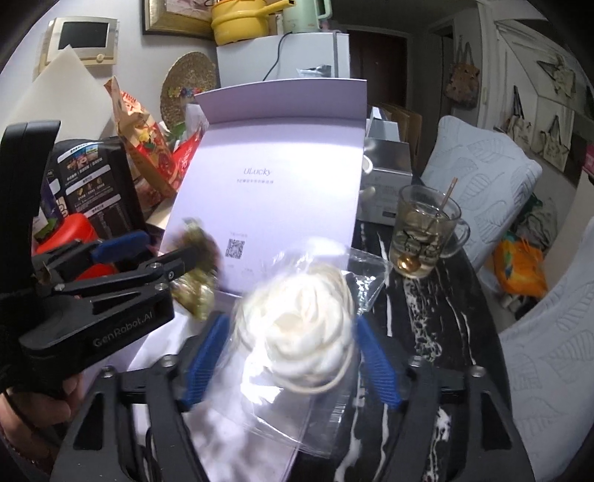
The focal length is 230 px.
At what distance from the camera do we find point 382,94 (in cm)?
264.4

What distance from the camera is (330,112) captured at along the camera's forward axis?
0.750 feet

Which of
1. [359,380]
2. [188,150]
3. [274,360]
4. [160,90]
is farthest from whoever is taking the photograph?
[160,90]

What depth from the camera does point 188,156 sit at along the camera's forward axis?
372 mm

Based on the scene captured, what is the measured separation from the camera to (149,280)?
10.4 centimetres

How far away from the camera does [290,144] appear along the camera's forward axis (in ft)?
0.781

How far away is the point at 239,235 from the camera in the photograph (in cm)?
22.7

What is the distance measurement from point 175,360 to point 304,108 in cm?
27.3

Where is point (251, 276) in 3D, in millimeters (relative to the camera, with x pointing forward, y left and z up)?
(215, 39, -22)

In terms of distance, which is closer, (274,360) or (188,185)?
(274,360)

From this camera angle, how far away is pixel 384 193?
343 millimetres

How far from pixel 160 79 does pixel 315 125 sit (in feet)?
2.090

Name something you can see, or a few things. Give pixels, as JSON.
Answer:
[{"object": "clear bag", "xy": [300, 333]}]

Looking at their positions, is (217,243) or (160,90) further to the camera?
(160,90)

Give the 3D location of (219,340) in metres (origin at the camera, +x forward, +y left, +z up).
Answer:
(0.100, 0.035, -0.042)

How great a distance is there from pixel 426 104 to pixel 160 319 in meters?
3.393

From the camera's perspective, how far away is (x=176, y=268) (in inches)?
4.87

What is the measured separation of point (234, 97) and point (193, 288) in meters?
0.236
